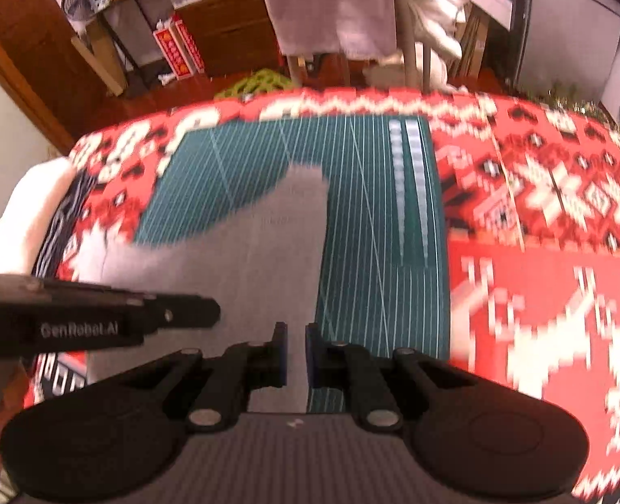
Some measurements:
(1) Am I right that pixel [541, 280] is closer to the camera than pixel [389, 460], or not?
Solution: nope
(2) Work out how far pixel [199, 374] is from the camera's viewpoint. Use mm. No need to be exact. Don't use digits.
Solution: seventy-seven millimetres
(3) Which is nearer to us in this shot, pixel [150, 281] or pixel [70, 164]?
Solution: pixel [150, 281]
